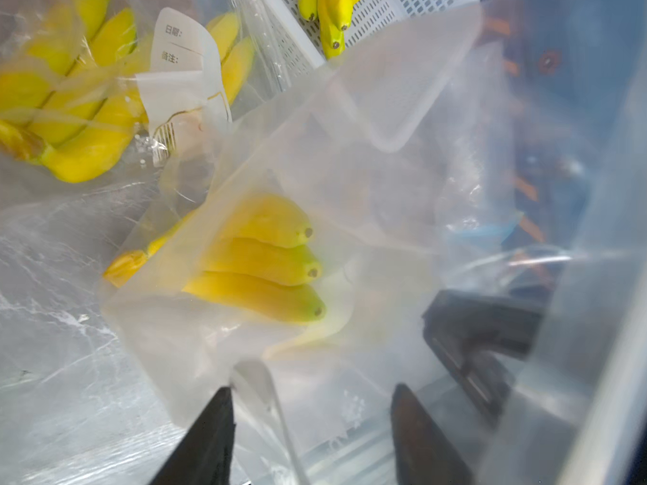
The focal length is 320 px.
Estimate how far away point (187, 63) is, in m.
0.222
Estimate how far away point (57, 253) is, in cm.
28.4
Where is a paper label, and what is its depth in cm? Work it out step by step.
Position in the image: (182, 95)
Opposite edges: (140, 91), (220, 74)
Apparent span = sqrt((220 - 140)^2 + (91 - 74)^2) = 82 px
True span ≈ 5.7 cm
Depth = focal length * true span / apparent span = 320 * 5.7 / 82 = 22.2 cm
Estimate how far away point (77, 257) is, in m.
0.291
